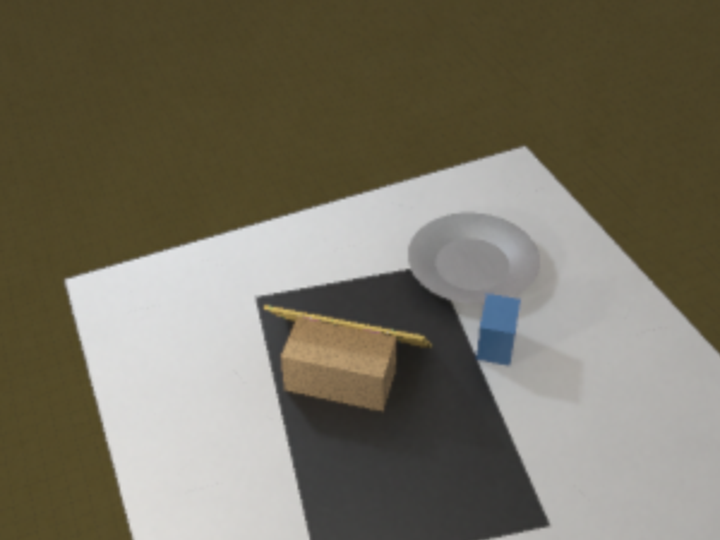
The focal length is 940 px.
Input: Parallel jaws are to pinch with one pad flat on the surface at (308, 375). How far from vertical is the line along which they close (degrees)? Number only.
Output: 89
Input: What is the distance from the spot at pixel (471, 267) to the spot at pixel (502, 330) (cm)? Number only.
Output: 16.0
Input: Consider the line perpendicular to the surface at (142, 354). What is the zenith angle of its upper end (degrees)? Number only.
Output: 0
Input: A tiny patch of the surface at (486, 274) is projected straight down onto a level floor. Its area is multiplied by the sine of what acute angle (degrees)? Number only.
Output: 89
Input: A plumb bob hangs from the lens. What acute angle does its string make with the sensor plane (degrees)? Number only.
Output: 45
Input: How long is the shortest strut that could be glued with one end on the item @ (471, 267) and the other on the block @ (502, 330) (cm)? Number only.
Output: 1.9
